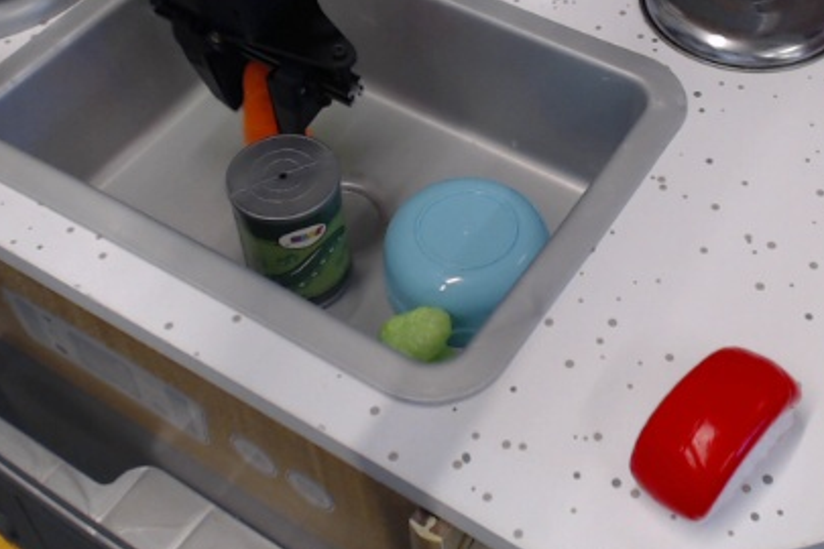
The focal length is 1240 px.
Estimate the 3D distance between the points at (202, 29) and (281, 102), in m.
0.04
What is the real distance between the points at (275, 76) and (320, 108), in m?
0.05
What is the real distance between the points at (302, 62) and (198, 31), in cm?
5.1
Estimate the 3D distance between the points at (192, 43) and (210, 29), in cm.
1.0
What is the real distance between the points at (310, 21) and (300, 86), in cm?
2.6
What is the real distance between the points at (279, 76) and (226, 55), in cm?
5.2
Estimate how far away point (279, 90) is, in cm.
50.0
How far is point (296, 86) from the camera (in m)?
0.49
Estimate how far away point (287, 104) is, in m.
0.51
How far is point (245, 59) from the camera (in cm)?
55.0
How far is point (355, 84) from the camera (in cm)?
49.6
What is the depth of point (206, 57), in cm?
52.0
